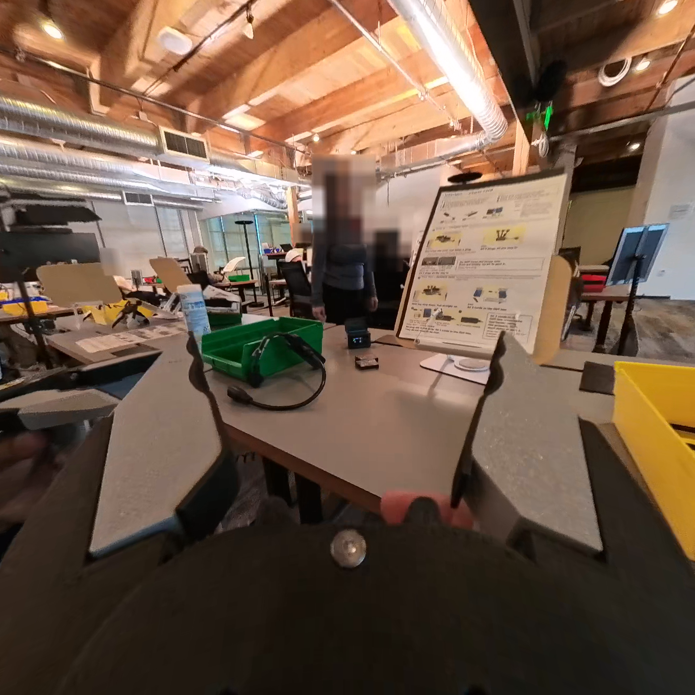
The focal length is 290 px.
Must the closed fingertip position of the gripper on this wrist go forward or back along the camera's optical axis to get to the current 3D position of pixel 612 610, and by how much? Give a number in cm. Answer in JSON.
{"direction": "back", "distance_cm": 10.7}

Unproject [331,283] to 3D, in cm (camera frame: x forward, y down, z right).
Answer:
(198.9, -43.6, -11.0)

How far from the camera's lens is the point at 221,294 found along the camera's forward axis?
1.64 metres

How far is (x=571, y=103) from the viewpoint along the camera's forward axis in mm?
4707

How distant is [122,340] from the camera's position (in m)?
1.22

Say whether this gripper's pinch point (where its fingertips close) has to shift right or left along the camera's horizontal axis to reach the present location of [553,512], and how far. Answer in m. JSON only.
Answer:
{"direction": "right", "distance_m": 0.042}

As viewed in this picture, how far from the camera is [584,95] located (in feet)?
15.11

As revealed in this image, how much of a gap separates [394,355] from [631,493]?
814 mm

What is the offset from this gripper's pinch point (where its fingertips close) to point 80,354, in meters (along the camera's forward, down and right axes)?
(0.908, 0.038, -0.970)

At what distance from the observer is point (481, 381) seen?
2.167 feet

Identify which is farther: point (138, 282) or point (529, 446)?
point (138, 282)

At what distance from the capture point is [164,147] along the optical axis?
4045 millimetres

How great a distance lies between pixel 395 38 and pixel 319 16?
0.95 meters

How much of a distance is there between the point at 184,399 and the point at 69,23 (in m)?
5.12

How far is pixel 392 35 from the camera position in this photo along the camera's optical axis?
3335 millimetres

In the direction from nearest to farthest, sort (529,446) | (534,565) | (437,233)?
(534,565) < (529,446) < (437,233)

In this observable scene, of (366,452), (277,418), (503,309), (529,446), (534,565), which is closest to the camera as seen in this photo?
(534,565)

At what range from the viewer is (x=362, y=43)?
9.616 feet

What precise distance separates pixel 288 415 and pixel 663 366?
24.25 inches

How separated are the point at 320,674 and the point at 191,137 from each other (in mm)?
5807

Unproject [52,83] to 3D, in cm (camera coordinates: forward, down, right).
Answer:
(360.2, -326.2, -364.6)

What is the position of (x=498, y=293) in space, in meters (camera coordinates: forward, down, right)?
(0.627, -0.116, 0.325)

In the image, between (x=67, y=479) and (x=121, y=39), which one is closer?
(x=67, y=479)

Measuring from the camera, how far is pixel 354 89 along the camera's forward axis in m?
4.23

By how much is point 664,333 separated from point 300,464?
15.525ft

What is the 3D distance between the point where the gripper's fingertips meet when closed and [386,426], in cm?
40.0
